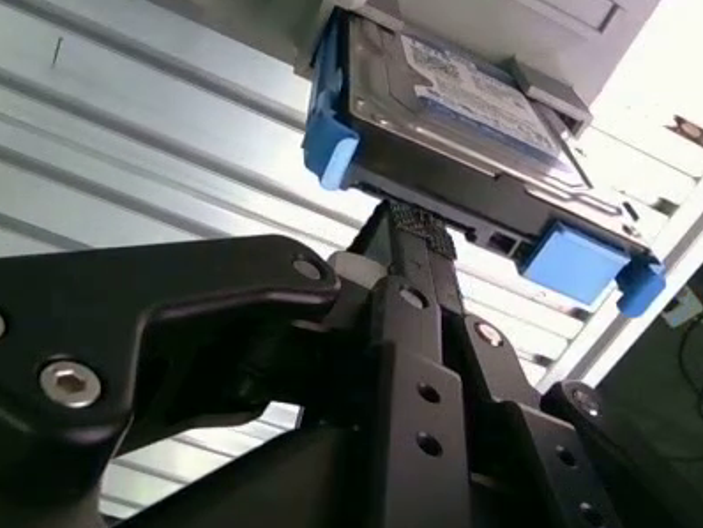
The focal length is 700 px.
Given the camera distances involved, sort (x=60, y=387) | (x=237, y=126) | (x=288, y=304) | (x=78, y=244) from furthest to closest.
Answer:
(x=78, y=244) > (x=237, y=126) > (x=288, y=304) > (x=60, y=387)

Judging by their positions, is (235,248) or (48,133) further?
(48,133)

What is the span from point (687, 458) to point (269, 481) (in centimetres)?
181.1

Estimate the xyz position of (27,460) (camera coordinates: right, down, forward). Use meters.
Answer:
(-0.031, 0.019, 0.066)

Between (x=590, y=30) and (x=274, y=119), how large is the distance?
0.15 meters

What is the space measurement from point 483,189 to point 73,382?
0.15 m

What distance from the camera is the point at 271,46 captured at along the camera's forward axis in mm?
329

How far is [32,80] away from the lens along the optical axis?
343 millimetres

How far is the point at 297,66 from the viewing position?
29.6cm

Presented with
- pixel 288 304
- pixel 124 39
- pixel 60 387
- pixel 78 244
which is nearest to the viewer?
pixel 60 387

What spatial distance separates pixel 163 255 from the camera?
0.10 metres

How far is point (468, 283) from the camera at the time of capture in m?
0.41

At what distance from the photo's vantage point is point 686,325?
4.700ft

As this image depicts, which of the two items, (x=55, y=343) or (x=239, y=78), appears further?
(x=239, y=78)

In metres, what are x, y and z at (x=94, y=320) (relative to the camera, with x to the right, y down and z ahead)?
(-0.029, 0.006, 0.080)

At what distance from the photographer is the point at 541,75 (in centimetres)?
32.9

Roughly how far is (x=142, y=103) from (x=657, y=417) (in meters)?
1.52

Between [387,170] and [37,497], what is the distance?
15.2 cm

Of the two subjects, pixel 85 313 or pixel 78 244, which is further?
pixel 78 244

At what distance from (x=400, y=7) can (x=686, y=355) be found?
1386 millimetres

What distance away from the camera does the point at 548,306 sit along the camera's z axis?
0.42 m

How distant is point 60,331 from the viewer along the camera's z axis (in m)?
0.08

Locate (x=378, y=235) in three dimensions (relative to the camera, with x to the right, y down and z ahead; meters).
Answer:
(0.007, -0.007, 0.167)
